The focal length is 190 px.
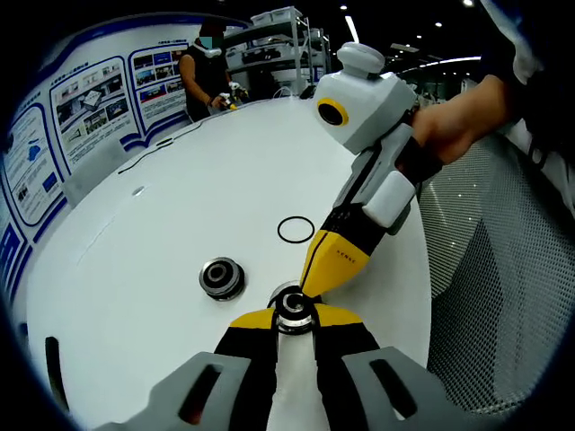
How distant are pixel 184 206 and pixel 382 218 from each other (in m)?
0.306

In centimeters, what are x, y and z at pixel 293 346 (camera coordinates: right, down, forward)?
(0.1, 10.1, 12.9)

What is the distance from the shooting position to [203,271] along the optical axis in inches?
6.58

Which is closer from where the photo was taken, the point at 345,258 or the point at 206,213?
the point at 345,258

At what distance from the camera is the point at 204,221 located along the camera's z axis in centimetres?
25.4

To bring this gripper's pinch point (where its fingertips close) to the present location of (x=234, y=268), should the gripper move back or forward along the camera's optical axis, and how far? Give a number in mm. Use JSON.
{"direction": "forward", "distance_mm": 54}

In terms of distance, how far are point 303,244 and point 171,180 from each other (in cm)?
36.6

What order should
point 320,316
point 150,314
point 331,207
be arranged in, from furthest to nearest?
point 331,207 → point 150,314 → point 320,316

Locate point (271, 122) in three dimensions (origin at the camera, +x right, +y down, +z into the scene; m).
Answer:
(-0.077, -0.374, 0.657)

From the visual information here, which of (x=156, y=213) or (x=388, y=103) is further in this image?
(x=156, y=213)

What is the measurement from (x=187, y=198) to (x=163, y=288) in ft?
0.601

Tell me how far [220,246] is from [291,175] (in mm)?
177

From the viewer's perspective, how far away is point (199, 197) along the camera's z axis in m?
0.304

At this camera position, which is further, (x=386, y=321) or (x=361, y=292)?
(x=361, y=292)

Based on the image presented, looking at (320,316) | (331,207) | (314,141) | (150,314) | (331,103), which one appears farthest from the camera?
(314,141)

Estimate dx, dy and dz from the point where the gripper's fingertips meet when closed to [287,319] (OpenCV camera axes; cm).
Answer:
(-0.6, 1.1, 0.5)

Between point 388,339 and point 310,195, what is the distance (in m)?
0.214

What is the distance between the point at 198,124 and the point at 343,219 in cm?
118.7

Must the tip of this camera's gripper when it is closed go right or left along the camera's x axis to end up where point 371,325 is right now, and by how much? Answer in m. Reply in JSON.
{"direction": "right", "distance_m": 0.064}

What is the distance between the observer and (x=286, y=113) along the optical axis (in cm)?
78.7

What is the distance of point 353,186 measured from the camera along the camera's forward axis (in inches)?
5.56

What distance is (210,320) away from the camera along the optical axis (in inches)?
5.83

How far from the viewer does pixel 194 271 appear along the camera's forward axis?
0.625 feet

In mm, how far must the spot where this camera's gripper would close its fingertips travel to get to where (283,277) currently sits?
66

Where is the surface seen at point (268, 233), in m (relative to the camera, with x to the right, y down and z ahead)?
(-0.029, 0.016, 0.226)

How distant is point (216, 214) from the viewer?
265 mm
